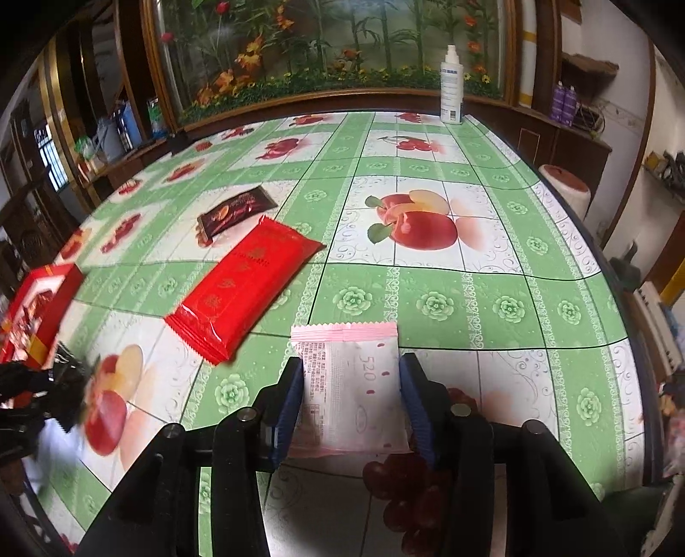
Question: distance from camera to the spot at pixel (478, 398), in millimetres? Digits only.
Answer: 111

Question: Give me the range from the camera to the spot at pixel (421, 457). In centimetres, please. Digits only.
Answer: 9.7

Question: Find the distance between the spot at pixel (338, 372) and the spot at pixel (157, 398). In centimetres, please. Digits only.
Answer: 11.5

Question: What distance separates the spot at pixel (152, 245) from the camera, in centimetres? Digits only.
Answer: 22.8

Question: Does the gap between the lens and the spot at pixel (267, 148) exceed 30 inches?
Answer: no

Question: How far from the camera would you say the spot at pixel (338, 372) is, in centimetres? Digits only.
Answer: 12.2

